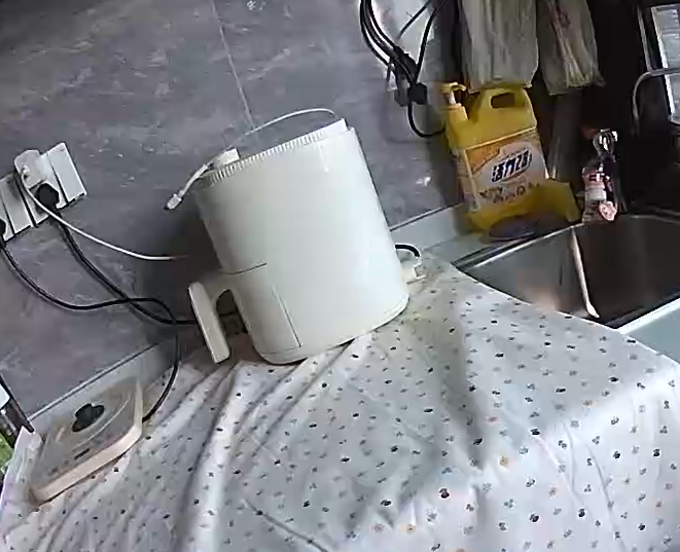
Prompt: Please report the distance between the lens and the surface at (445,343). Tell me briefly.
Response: About 0.649 m.

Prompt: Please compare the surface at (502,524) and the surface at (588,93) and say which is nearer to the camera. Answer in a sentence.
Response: The surface at (502,524) is the nearer one.

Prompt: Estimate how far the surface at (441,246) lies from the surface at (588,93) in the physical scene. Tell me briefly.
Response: Close to 0.365 m.

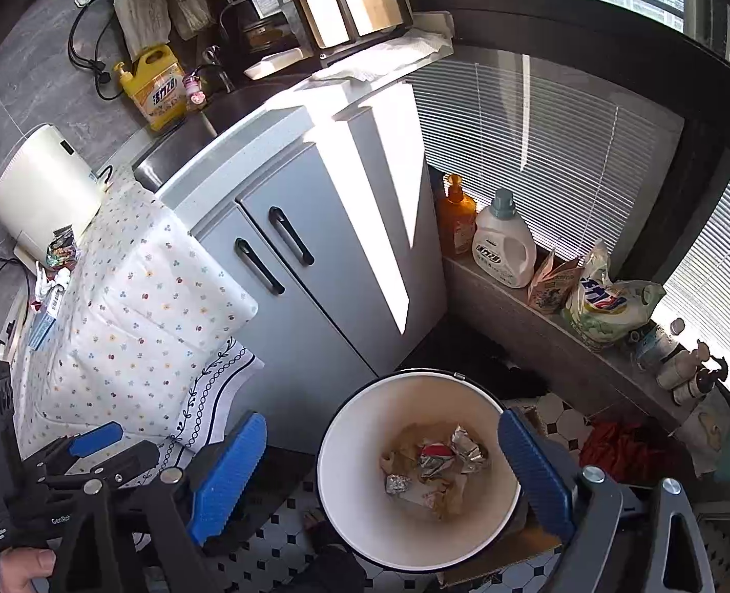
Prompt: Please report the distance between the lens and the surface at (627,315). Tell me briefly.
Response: About 0.453 m.

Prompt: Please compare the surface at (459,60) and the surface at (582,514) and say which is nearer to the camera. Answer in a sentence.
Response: The surface at (582,514) is the nearer one.

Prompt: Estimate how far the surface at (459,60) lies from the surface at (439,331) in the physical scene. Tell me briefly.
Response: Close to 0.835 m.

